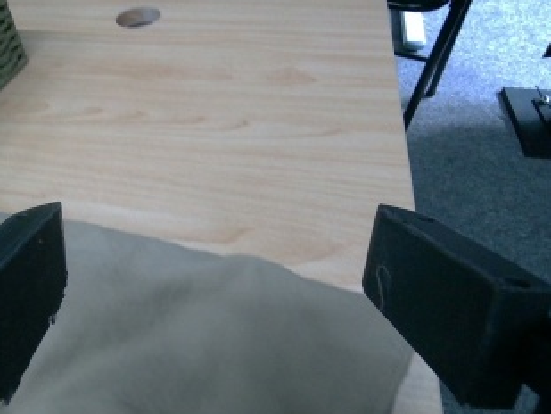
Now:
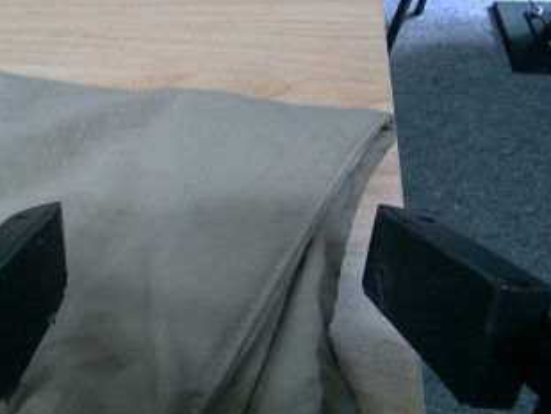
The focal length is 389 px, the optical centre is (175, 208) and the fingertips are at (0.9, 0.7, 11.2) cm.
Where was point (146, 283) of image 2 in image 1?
out of view
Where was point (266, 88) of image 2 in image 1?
[315, 248]
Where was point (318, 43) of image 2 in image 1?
[357, 205]
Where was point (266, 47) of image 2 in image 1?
[313, 205]
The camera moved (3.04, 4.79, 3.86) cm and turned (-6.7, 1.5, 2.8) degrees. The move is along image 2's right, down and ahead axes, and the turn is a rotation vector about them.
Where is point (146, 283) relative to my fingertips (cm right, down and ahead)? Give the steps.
Same point in image 1: out of view, so can't triangulate
Depth by eye ≈ 11.5 cm
Right of the camera = (x - centre x) * depth / focal length = (146 - 175) * 11.5 / 389 = -0.9 cm
Down from the camera = (y - centre y) * depth / focal length = (283 - 208) * 11.5 / 389 = 2.2 cm
From the fingertips = (right, down, depth) - fingertips = (-0.9, 2.2, 11.5) - (0.9, 0.7, 11.2) = (-1.8, 1.5, 0.3) cm
Between the fingers? maybe
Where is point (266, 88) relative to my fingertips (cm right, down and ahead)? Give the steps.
Same point in image 1: (315, 248)
Lens distortion: small
With the camera's turn undone = (315, 248) rotated by (6.7, -1.5, -2.8) degrees = (304, 196)
Parallax in y = 196 - 88 = 108 px
Pixels from centre = 196 - 208 = -12 px
Depth = (focal length * move down - pixels from centre * move ahead) / parallax = (389 * 4.79 - (-12) * 3.86) / 108 = (1863.31 - (-46.32)) / 108 = 1909.63 / 108 = 17.7 cm
Right of the camera = (x - centre x) * depth / focal length = (266 - 175) * 17.7 / 389 = 4.1 cm
Down from the camera = (y - centre y) * depth / focal length = (88 - 208) * 17.7 / 389 = -5.5 cm
From the fingertips = (right, down, depth) - fingertips = (4.1, -5.5, 17.7) - (0.9, 0.7, 11.2) = (3.2, -6.2, 6.5) cm
Between the fingers? no
